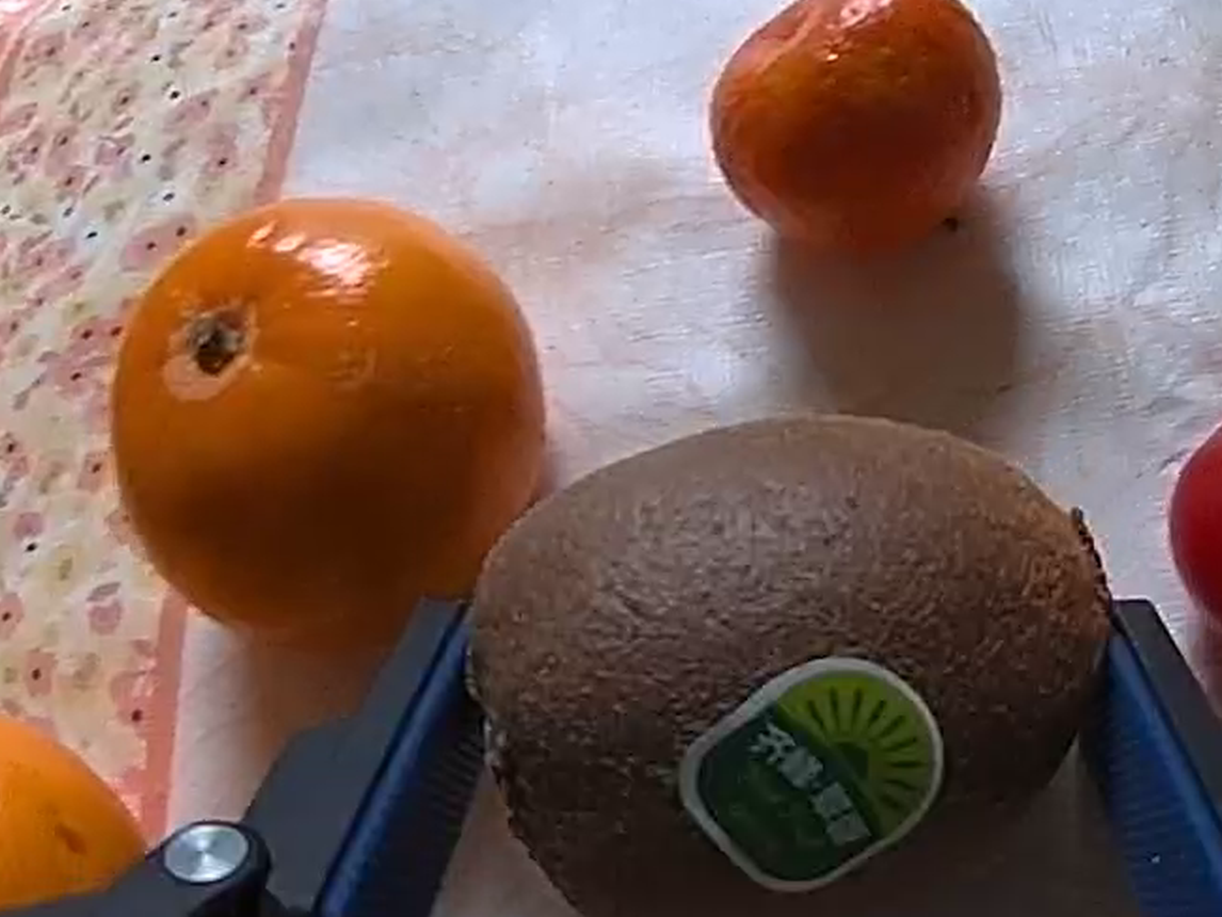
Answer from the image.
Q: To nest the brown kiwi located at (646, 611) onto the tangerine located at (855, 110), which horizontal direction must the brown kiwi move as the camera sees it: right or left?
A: Right.
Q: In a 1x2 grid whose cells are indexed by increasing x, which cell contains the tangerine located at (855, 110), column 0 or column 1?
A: Column 1.
